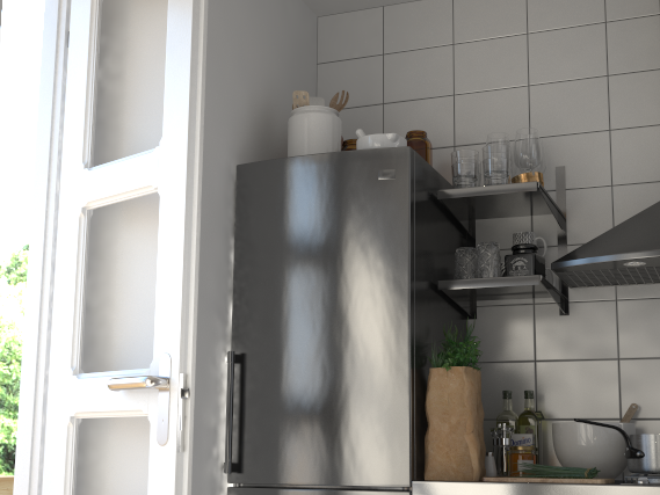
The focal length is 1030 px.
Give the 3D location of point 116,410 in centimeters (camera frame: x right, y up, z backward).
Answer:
(-54, -41, -256)

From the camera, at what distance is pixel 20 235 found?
473 inches

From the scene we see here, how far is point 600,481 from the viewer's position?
2697mm

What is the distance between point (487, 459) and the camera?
3.13 meters

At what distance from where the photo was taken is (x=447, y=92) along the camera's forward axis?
3.72 m

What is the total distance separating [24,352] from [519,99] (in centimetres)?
188

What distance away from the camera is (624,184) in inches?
135

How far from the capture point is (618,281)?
10.8ft

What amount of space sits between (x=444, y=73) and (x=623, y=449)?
4.87 ft

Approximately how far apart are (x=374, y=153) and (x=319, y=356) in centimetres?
62

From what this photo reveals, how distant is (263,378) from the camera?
303cm

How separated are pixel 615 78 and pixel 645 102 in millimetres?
136

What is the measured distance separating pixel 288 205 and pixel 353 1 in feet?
3.63

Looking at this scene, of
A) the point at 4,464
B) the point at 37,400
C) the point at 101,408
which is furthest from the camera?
the point at 4,464

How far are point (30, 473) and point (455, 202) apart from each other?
5.08ft

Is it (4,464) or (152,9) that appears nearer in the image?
(152,9)

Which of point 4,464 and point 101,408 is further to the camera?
point 4,464

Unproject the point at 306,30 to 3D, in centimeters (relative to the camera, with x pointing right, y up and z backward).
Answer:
(-9, 81, -388)

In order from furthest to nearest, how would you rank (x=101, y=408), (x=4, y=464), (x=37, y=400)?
(x=4, y=464)
(x=37, y=400)
(x=101, y=408)

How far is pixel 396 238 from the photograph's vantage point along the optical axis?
2.98 m

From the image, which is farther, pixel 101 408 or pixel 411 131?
pixel 411 131

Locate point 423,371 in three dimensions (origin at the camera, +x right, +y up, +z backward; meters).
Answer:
(0.28, -0.36, -3.00)

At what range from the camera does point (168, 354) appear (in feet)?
8.07
